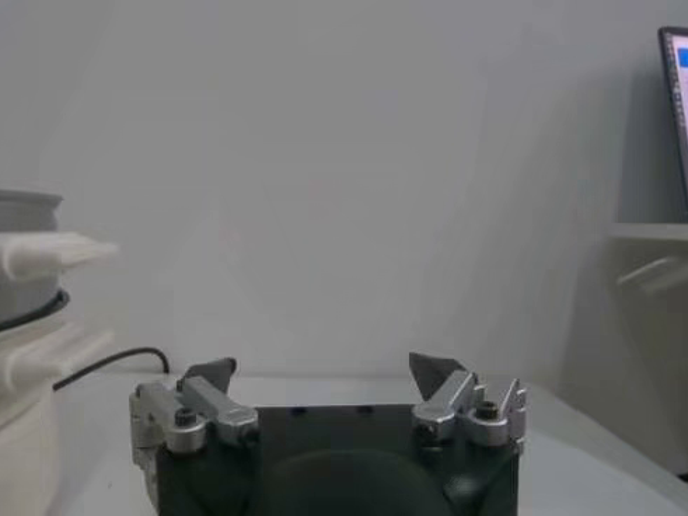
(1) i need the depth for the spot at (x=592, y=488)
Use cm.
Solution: 39.3cm
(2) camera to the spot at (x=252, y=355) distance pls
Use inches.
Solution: 24.0in
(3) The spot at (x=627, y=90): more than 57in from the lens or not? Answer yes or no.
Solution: no
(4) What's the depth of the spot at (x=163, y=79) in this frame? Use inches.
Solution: 22.3in
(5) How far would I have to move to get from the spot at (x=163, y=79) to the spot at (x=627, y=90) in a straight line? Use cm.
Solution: 62.9cm
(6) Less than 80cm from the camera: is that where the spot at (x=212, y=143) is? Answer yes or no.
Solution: yes
